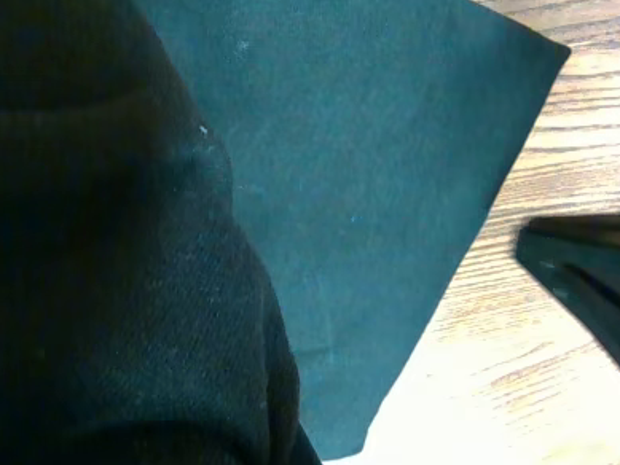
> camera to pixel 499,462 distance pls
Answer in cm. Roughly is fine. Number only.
35
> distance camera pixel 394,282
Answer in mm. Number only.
239
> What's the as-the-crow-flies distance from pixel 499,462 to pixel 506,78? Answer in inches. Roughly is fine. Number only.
10
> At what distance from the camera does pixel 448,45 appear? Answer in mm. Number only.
194
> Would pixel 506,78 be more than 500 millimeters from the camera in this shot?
No.
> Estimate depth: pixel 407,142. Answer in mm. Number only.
199
